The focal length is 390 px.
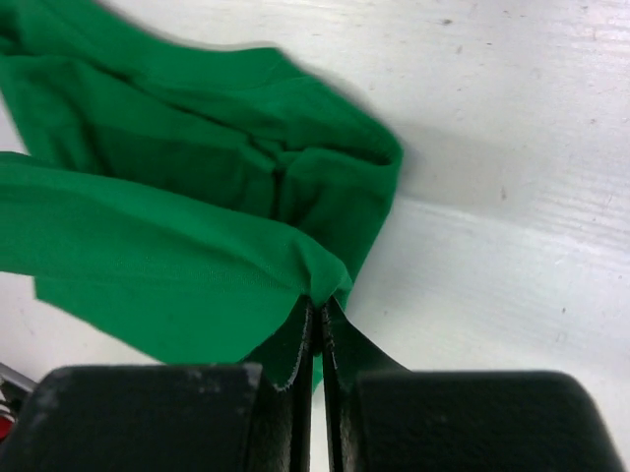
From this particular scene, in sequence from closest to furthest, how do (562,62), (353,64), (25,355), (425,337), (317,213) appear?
(562,62) → (353,64) → (317,213) → (425,337) → (25,355)

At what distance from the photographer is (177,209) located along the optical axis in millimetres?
158

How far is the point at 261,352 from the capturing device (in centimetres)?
8.7

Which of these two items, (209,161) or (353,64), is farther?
(209,161)

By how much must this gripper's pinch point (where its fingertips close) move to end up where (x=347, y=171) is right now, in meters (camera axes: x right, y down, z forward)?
(0.013, -0.051, 0.030)

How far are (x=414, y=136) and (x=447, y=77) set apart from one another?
2.7cm

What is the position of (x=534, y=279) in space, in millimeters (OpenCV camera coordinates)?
(97, 17, 177)

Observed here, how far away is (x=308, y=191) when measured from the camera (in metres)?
0.193

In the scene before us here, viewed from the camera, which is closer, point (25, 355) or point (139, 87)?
point (139, 87)

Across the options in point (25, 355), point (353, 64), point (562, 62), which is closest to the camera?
point (562, 62)

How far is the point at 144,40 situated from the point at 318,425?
20.2cm

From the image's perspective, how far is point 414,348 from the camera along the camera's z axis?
0.226 metres

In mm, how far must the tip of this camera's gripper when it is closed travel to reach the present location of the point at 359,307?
83

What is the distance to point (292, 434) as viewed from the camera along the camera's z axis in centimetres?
5.2

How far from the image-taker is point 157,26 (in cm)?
19.1

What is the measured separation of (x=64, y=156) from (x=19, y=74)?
0.049 meters

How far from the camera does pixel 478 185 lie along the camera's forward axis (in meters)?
0.167

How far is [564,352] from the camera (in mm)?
189

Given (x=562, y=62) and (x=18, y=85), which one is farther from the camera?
(x=18, y=85)

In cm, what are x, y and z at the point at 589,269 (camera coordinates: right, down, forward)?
(11.5, 1.2, 16.6)

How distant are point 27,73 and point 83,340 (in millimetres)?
278

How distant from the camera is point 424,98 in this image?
15.9 centimetres

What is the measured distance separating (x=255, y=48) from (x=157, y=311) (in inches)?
7.36

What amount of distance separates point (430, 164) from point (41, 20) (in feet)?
0.733

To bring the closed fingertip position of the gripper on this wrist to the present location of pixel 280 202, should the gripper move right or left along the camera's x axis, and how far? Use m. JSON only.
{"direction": "left", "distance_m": 0.021}

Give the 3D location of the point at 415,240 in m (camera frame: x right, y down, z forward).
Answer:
(0.046, -0.001, 0.192)

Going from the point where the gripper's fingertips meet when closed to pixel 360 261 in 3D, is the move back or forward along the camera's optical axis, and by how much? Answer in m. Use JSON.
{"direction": "forward", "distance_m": 0.052}
